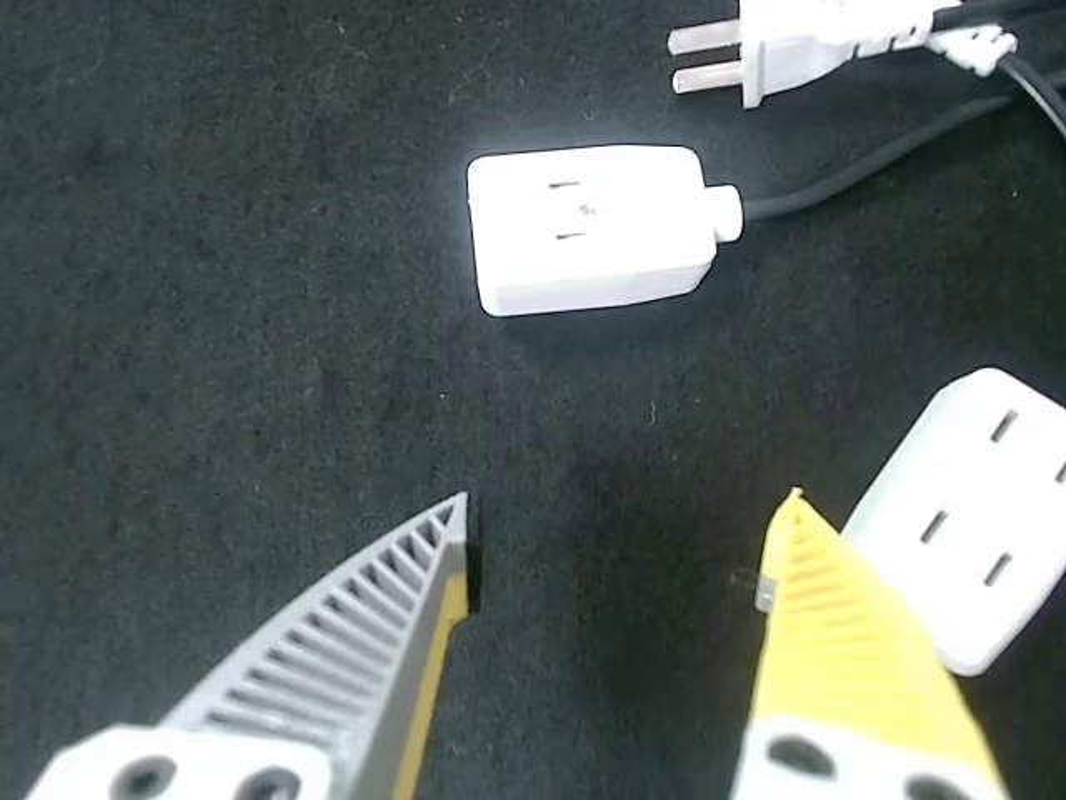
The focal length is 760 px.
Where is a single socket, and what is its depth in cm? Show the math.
Position in the image: (583, 229)
Edges: (472, 239), (741, 214)
Span in pixels = sqrt((741 - 472)**2 + (239 - 214)**2) = 270 px
Actual span ~ 5.6 cm
Depth = focal length * actual span / span in pixels = 760 * 5.6 / 270 = 15.8 cm
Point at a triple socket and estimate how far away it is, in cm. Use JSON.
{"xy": [975, 519], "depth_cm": 13.0}
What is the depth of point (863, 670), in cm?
8.9
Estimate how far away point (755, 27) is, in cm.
15.8
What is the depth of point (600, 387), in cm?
16.6
